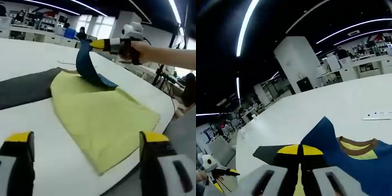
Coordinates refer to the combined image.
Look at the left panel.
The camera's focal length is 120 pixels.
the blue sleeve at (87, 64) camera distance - 0.38 metres
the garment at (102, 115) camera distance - 0.32 metres
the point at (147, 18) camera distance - 3.71 metres
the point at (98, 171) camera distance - 0.17 metres
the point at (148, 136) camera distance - 0.10 metres
